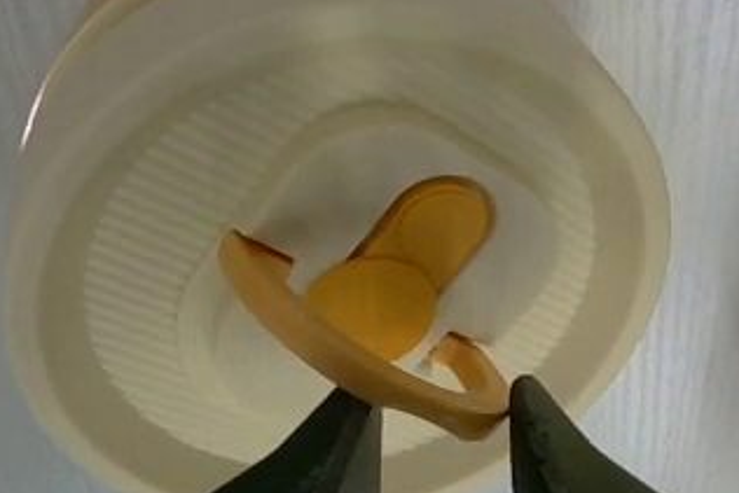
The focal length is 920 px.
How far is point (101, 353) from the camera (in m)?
0.15
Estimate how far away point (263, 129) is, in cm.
13.4
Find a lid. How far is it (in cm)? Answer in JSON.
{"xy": [267, 82], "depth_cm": 13.1}
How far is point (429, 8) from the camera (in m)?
0.13
